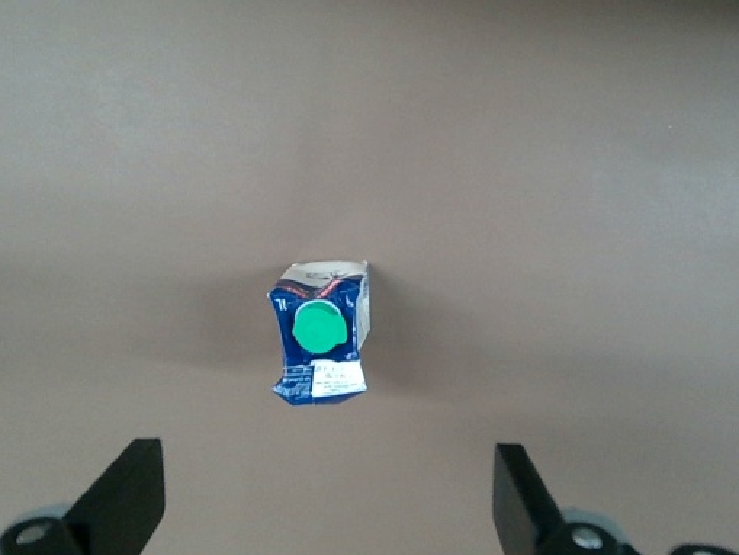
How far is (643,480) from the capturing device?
58.1cm

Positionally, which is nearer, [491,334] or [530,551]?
[530,551]

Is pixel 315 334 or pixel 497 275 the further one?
pixel 497 275

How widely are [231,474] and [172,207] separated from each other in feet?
0.907

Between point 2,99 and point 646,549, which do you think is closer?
point 2,99

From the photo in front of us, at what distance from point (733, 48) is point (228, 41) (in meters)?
0.491

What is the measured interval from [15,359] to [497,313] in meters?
0.486

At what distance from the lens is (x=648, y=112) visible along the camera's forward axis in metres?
0.538

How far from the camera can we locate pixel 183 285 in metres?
0.558

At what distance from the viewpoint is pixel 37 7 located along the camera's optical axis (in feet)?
1.726

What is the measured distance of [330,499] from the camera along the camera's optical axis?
22.98 inches

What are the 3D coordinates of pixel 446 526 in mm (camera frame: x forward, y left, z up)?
(587, -79, -256)

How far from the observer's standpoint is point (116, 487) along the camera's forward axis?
12.6 cm

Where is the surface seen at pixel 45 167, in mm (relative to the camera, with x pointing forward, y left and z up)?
(544, 318, 108)

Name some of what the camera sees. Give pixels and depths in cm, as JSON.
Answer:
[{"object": "milk carton", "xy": [321, 333], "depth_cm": 36.7}]

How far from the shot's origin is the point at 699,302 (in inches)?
22.06

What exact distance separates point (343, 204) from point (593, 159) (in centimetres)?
24.9

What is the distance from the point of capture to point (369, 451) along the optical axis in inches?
22.75
